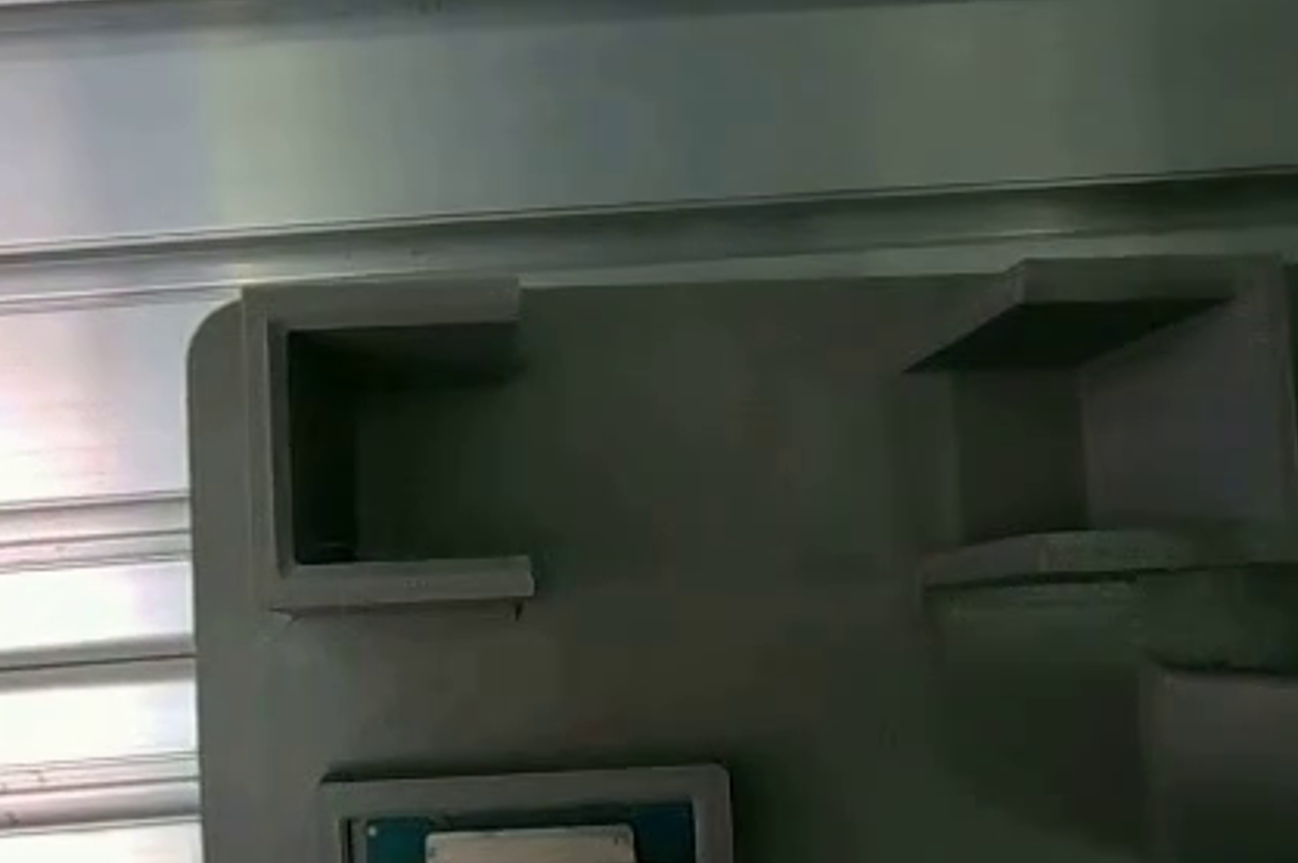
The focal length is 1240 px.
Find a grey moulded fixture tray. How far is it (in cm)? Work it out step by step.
Position in the image: (1122, 408)
Edges: (951, 427), (1292, 404)
Size in pixels = √((1292 - 951)² + (427 - 404)²) = 342 px
Physical size ≈ 4.6 cm
Depth = focal length · physical size / size in pixels = 1240 · 4.6 / 342 = 16.7 cm
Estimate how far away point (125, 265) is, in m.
0.191
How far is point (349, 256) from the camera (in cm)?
19.3
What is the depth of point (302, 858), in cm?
17.9
